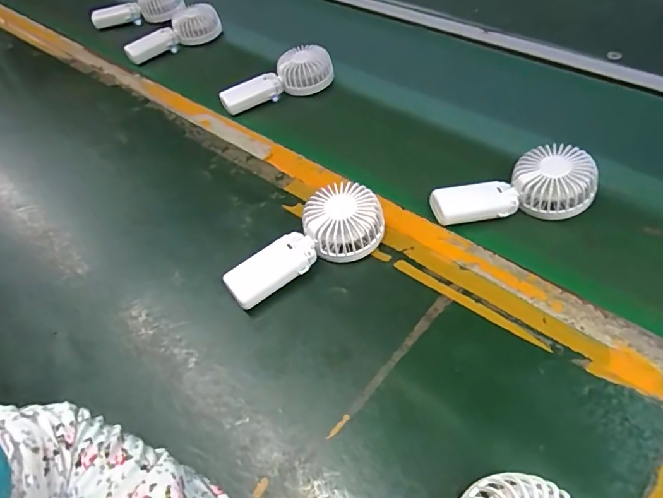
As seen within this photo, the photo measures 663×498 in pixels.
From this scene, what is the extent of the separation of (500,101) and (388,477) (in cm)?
54.2

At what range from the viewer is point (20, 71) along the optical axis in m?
0.887

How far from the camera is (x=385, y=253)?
0.487 m

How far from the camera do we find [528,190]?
0.499 metres

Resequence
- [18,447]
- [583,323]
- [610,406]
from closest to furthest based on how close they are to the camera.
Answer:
[18,447]
[610,406]
[583,323]

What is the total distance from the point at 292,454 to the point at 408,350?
0.137 meters

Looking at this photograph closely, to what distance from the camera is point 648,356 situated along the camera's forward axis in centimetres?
39.2

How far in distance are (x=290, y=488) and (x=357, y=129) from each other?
1.781 feet

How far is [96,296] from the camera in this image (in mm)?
489

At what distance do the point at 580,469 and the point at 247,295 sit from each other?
31.8 centimetres

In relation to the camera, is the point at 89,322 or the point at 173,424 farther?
the point at 89,322

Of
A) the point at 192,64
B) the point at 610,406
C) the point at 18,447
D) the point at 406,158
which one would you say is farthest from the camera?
the point at 192,64

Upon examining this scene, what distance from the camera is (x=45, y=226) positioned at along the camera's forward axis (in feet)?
1.849

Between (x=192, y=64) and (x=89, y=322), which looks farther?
(x=192, y=64)

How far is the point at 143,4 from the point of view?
2.925 ft

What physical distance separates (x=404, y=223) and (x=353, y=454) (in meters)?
0.259

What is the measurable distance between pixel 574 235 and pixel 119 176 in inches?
22.45

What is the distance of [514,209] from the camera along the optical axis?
0.505 metres

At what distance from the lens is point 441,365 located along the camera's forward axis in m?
0.401

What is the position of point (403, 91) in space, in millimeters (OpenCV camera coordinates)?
(117, -255, 725)

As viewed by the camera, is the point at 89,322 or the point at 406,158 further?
the point at 406,158

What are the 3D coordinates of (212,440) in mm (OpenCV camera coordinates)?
(-100, 162, 377)

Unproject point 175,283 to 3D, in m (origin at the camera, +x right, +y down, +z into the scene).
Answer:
(-0.171, 0.038, 0.493)
